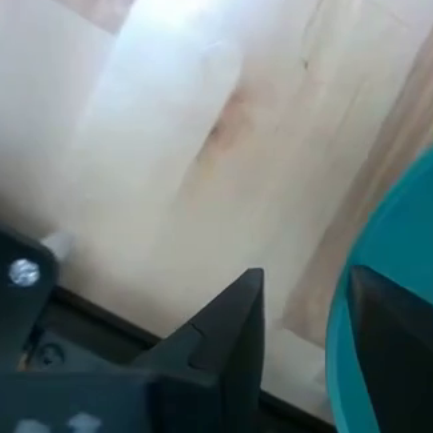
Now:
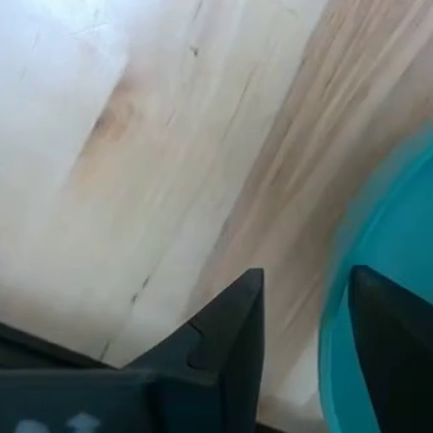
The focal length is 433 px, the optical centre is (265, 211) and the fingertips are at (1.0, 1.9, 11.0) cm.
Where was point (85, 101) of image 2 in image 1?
[201, 112]
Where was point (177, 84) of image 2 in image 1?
[287, 95]
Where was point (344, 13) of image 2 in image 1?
out of view
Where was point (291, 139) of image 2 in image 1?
[397, 148]
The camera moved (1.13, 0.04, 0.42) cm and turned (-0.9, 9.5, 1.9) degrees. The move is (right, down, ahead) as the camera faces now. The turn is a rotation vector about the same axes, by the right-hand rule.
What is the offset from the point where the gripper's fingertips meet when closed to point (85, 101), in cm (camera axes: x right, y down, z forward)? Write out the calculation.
Match in image 1: (201, 112)
Lens distortion: small
Without the rotation = (201, 112) rotated by (0.9, -9.5, -1.9) degrees = (121, 104)
Shift in x = 121 - 85 = 36 px
Pixels from centre = 121 - 265 = -144 px
Depth = (focal length * move right - pixels from centre * move ahead) / shift = (433 * 1.13 - (-144) * 0.42) / 36 = (489.29 - (-60.48)) / 36 = 549.77 / 36 = 15.3 cm
Right of the camera = (x - centre x) * depth / focal length = (85 - 265) * 15.3 / 433 = -6.4 cm
Down from the camera = (y - centre y) * depth / focal length = (101 - 211) * 15.3 / 433 = -3.9 cm
Offset = (right, down, depth) - fingertips = (-6.4, -3.9, 15.3) - (1.0, 1.9, 11.0) = (-7.4, -5.8, 4.3) cm
Between the fingers? no
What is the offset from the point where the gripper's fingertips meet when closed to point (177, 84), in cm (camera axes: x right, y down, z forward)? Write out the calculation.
Match in image 1: (287, 95)
Lens distortion: small
Without the rotation = (287, 95) rotated by (0.9, -9.5, -1.9) degrees = (211, 87)
Shift in x = 211 - 177 = 34 px
Pixels from centre = 211 - 265 = -54 px
Depth = (focal length * move right - pixels from centre * move ahead) / shift = (433 * 1.13 - (-54) * 0.42) / 34 = (489.29 - (-22.68)) / 34 = 511.97 / 34 = 15.1 cm
Right of the camera = (x - centre x) * depth / focal length = (177 - 265) * 15.1 / 433 = -3.1 cm
Down from the camera = (y - centre y) * depth / focal length = (84 - 211) * 15.1 / 433 = -4.4 cm
Offset = (right, down, depth) - fingertips = (-3.1, -4.4, 15.1) - (1.0, 1.9, 11.0) = (-4.1, -6.3, 4.1) cm
Between the fingers? no
